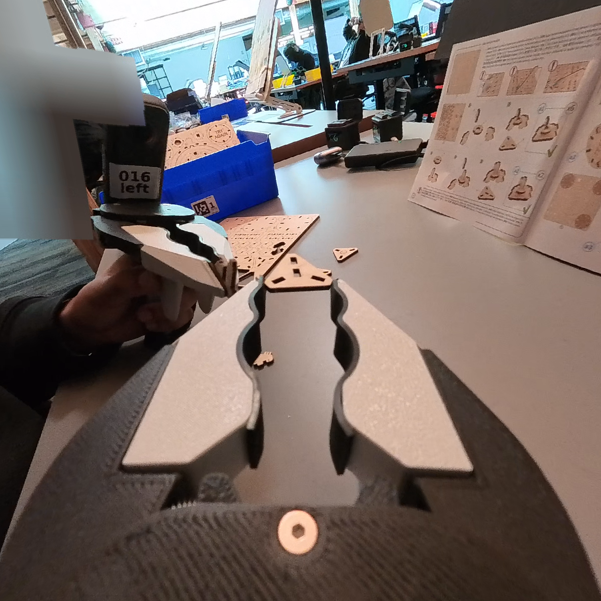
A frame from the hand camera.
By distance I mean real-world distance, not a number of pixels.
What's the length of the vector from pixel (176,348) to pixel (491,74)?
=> 0.399 metres
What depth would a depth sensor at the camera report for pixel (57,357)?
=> 0.284 metres
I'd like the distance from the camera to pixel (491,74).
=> 0.324 metres
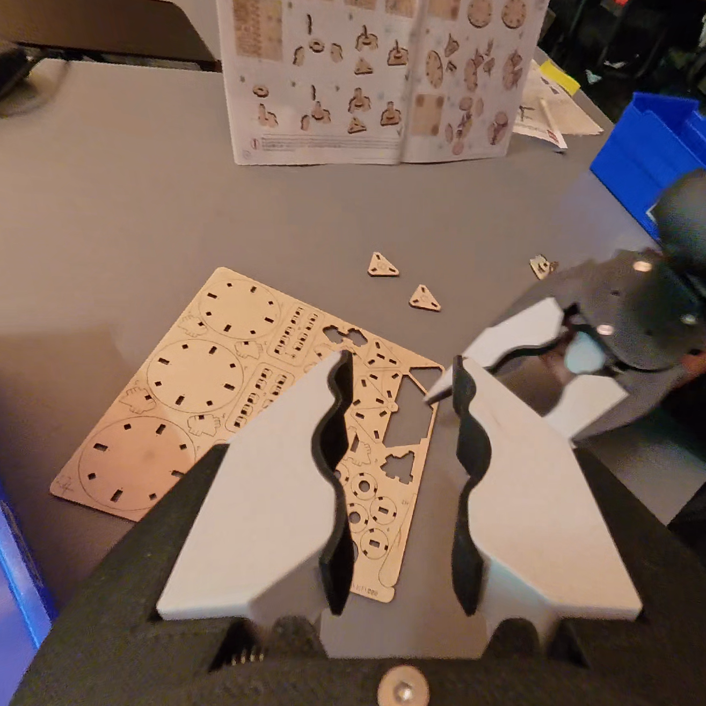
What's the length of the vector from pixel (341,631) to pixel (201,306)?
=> 0.223 metres
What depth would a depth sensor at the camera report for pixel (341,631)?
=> 0.221 metres
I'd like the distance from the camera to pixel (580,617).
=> 0.054 metres
